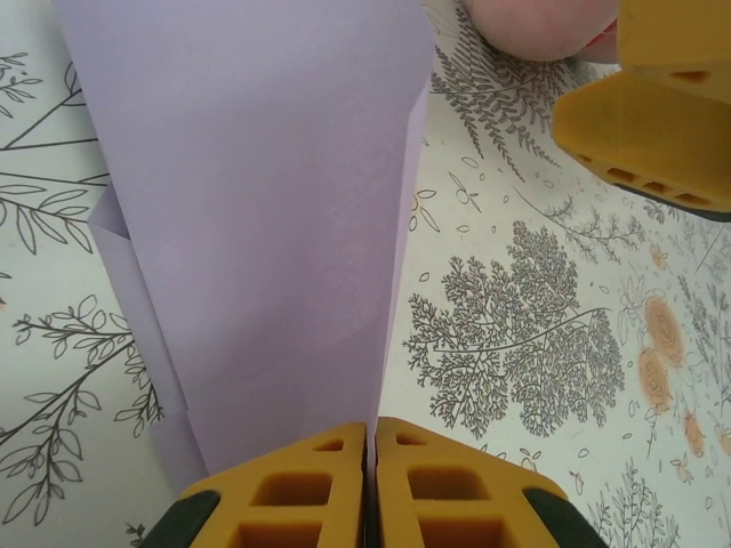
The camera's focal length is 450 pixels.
Prompt: Is the spot at 350,220 nearer than 20 cm to the camera or not?
A: No
B: Yes
Response: B

Prompt: For this photo, is the spot at 540,462 or the spot at 601,66 closer to the camera?
A: the spot at 601,66
B: the spot at 540,462
Response: B

Prompt: Tell me whether the spot at 415,96 is closer to the camera than the spot at 125,109.
A: No
B: Yes
Response: A

Prompt: Which one is more distant from the lens: the spot at 58,387 or the spot at 288,111?
A: the spot at 288,111
B: the spot at 58,387
Response: A

